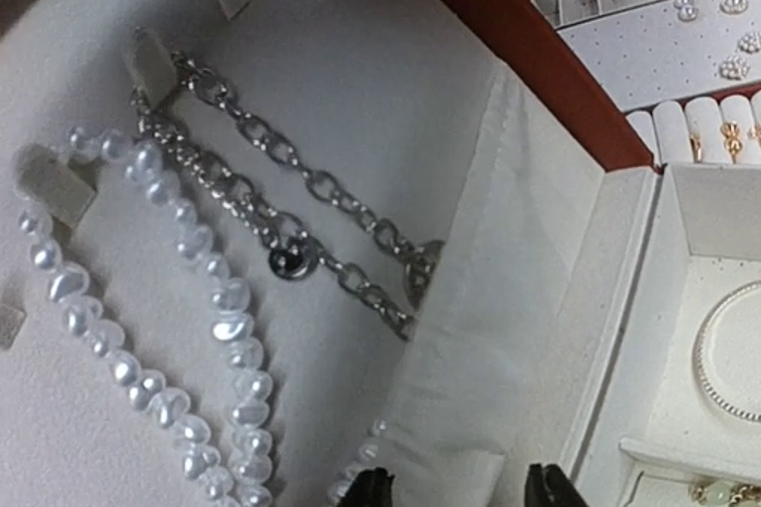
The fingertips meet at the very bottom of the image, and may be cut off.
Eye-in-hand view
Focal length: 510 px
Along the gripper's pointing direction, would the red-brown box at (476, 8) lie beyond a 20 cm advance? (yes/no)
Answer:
no
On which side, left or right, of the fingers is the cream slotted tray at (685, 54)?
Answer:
right
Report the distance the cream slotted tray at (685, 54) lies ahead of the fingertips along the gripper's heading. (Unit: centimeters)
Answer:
18.4
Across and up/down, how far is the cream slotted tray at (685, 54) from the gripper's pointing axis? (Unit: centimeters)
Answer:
right: 11.7, up: 6.9
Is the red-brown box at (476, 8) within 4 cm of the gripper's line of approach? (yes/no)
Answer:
no
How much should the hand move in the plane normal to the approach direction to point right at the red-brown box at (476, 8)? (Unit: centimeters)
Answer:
right: 0.5, up: 8.6
